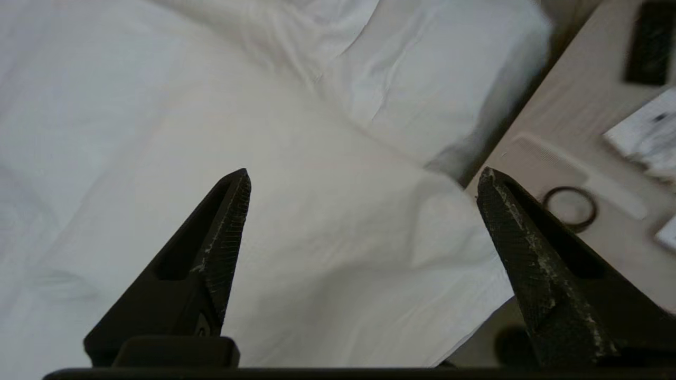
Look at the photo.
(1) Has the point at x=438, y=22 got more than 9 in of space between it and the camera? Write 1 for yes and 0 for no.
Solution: 1
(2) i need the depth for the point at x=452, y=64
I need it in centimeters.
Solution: 47.2 cm
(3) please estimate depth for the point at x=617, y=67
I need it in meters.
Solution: 0.486 m
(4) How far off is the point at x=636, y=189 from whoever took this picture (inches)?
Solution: 15.8 in
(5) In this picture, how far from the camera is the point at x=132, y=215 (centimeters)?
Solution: 34.1 cm
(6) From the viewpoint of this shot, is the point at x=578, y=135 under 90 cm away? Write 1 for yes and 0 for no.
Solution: 1
